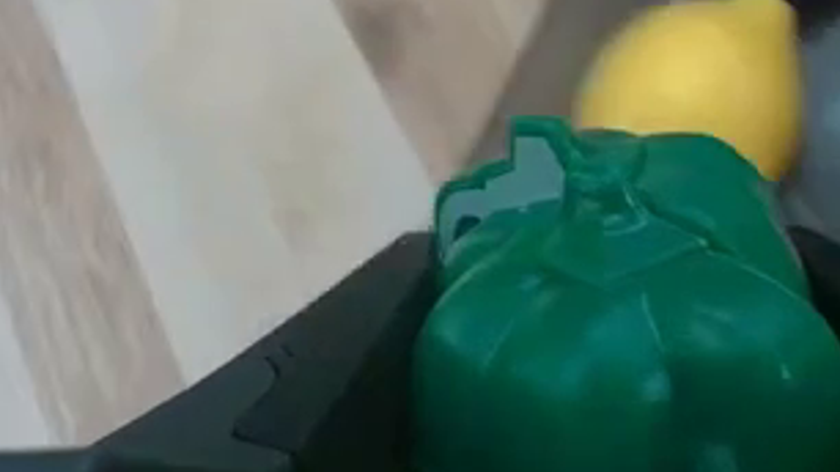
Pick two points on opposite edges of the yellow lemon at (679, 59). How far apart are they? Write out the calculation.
Physical span: about 3.7 cm
Endpoints: (611, 41), (799, 91)
Apparent span = sqrt((799 - 611)^2 + (91 - 41)^2) = 195 px
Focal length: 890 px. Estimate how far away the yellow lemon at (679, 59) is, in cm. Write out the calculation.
Depth = focal length * physical span / apparent span = 890 * 3.7 / 195 = 16.9 cm
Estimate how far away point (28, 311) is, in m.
0.261
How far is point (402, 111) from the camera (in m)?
0.237
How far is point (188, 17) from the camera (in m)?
0.266
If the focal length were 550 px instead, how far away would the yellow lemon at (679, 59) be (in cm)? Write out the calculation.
Depth = focal length * physical span / apparent span = 550 * 3.7 / 195 = 10.4 cm
